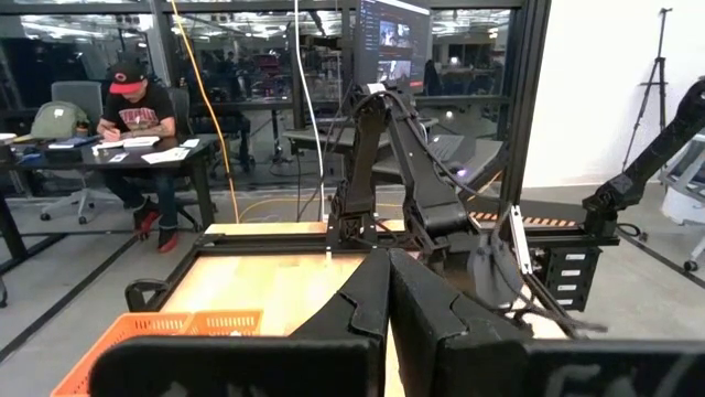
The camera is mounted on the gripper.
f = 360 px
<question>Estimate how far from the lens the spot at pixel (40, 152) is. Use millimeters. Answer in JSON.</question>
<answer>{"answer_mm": 1979}</answer>
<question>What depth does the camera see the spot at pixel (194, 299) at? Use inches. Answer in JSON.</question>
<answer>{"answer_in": 26.7}</answer>
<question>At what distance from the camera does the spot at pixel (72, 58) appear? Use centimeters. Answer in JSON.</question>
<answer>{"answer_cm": 303.6}</answer>
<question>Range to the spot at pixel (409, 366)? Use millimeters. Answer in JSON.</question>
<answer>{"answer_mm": 79}</answer>
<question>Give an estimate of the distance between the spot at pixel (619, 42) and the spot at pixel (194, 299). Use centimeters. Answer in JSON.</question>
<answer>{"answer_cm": 343.4}</answer>
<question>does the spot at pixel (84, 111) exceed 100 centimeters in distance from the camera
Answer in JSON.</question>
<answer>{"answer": true}</answer>
